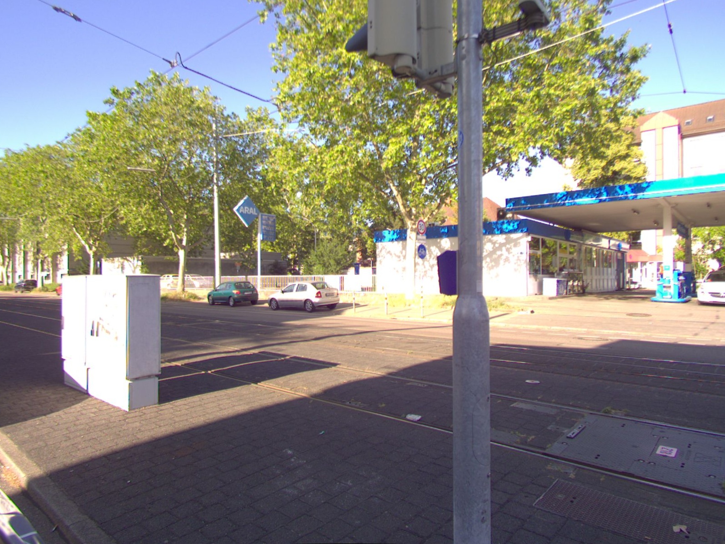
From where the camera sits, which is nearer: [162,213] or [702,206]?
[702,206]

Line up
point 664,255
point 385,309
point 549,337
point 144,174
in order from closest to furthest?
point 549,337 → point 385,309 → point 144,174 → point 664,255

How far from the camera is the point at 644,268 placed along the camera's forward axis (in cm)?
4939

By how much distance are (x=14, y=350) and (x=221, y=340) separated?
156 inches

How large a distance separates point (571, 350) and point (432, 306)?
464 inches

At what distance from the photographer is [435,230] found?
2616 cm

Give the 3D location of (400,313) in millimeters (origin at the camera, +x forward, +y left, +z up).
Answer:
(19356, -1618, -1734)

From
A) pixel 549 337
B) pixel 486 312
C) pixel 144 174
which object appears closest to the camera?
pixel 549 337

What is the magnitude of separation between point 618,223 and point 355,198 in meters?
17.7

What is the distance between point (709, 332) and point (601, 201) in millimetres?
9836

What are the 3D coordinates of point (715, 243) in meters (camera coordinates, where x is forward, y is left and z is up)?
(40.45, -30.84, 2.44)

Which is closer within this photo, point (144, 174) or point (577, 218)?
point (577, 218)

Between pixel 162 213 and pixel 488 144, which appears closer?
pixel 488 144

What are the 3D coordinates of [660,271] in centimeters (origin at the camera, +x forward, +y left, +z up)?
(5052, -3264, 7)

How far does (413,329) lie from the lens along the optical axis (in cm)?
1264

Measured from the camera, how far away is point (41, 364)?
7.30 m

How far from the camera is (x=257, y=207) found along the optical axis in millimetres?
32261

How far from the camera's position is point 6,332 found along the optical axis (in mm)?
12153

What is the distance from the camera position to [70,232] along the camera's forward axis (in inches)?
2005

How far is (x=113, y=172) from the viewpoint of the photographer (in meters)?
26.8

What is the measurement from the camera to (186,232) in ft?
106

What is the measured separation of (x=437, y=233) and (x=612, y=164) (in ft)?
120

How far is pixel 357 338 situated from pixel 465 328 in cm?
505
